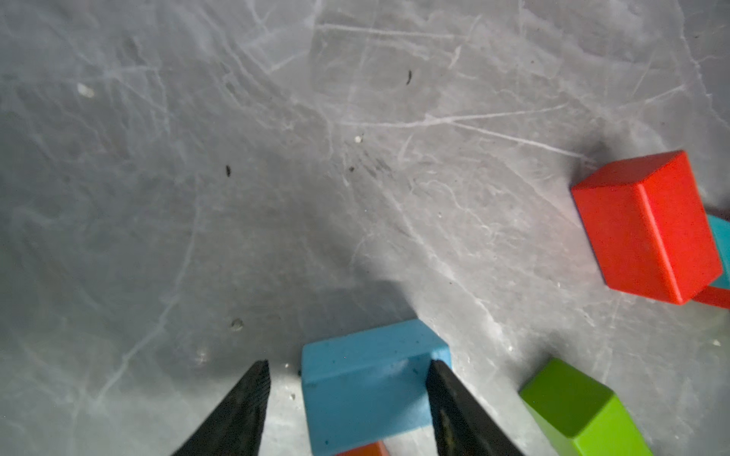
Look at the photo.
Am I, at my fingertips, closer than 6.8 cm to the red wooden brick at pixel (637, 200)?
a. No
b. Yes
a. No
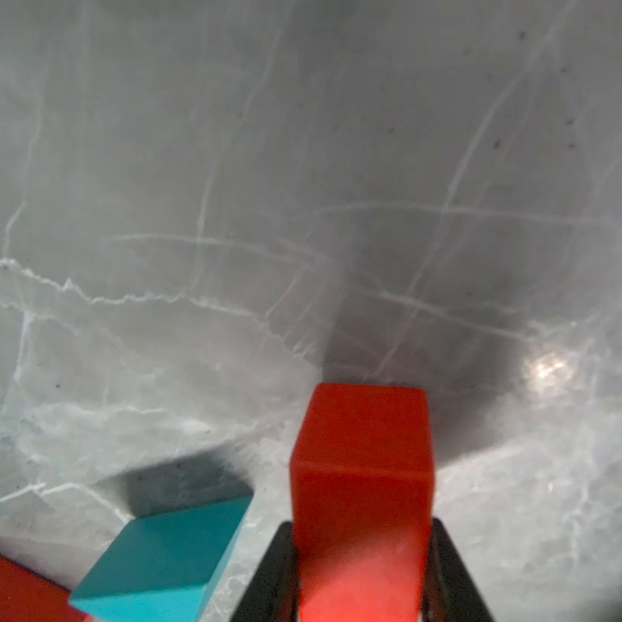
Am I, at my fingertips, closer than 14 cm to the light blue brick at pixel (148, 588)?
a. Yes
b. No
a. Yes
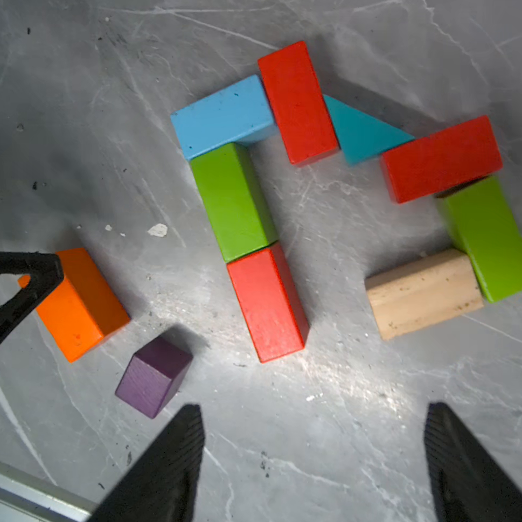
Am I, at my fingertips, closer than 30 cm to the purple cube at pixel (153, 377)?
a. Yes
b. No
a. Yes
